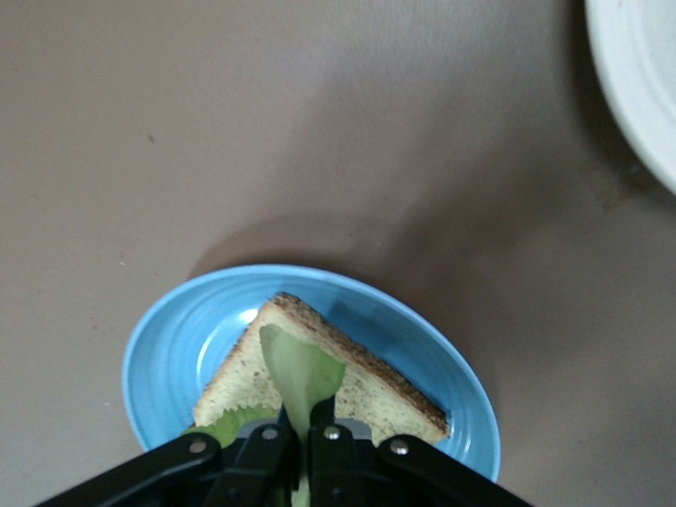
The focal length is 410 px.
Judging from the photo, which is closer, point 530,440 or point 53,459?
point 530,440

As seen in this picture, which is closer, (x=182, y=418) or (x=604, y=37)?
(x=604, y=37)

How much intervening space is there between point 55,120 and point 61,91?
1.6cm

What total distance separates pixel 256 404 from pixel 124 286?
0.103m

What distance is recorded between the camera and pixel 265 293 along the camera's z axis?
19.9 cm

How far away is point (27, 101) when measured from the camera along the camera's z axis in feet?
0.653

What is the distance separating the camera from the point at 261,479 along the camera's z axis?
0.298ft

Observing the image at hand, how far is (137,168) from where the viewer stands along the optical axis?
0.200m

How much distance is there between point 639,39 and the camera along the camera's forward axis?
0.125 metres

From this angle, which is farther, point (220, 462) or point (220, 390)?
point (220, 390)

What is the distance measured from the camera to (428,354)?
0.188 m

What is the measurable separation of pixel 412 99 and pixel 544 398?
0.510ft

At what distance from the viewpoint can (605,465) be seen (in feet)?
0.678

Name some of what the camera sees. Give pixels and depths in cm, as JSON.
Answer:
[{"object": "lettuce", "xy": [301, 370], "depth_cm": 14.2}, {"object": "blue plate", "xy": [158, 360], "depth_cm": 22.4}, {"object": "bread", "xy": [369, 386], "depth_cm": 17.7}]

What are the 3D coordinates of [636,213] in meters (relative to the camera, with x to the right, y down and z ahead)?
(0.114, -0.016, 0.156)

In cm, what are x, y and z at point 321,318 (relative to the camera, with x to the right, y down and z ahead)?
(-0.8, 2.7, 17.6)

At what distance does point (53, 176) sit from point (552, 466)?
0.304 m

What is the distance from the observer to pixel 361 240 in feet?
0.618
